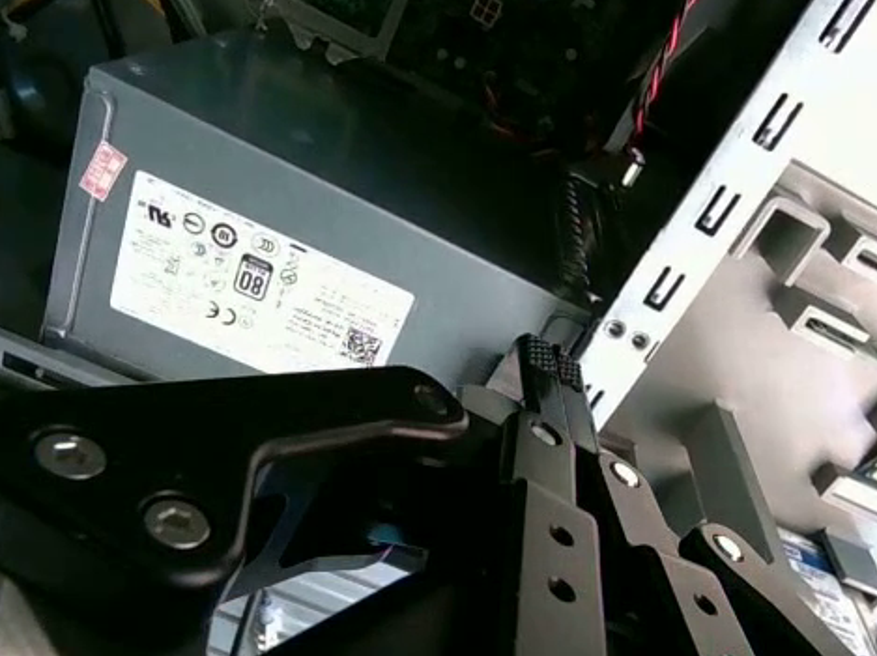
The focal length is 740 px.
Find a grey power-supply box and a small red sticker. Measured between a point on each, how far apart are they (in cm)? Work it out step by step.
Grey power-supply box: at (279, 212), depth ≈ 19.1 cm
Small red sticker: at (105, 167), depth ≈ 18.6 cm
Difference across the image ≈ 4.4 cm
Depth difference = 19.1 − 18.6 = 0.5 cm
Straight-line distance = √(difference across the image² + depth difference²) = √(4.4² + 0.5²) = 4.4 cm
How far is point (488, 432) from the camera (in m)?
0.13
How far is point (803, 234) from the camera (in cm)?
30.8
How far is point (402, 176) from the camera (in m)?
0.22
